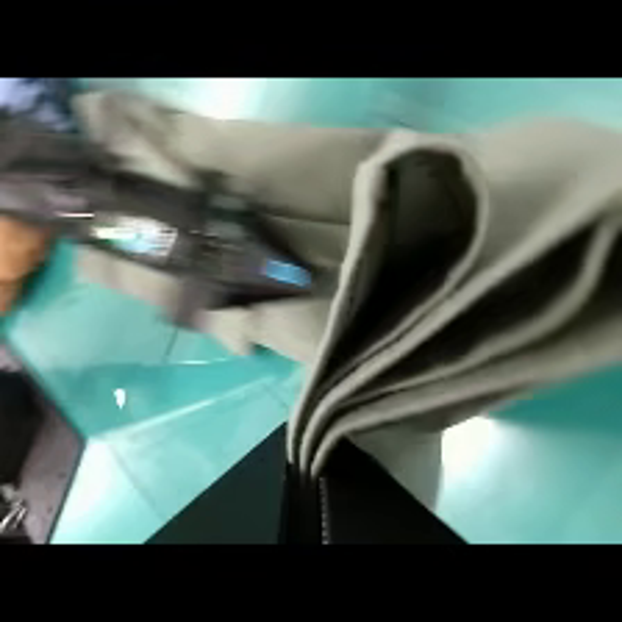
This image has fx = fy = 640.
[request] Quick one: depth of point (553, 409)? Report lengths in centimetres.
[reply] 36.3
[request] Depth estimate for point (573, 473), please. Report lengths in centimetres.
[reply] 35.8
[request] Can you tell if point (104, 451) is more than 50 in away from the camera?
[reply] No
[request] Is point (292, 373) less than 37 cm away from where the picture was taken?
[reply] No
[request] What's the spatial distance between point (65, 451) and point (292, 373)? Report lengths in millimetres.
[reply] 346
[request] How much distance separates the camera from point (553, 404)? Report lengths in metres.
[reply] 0.363
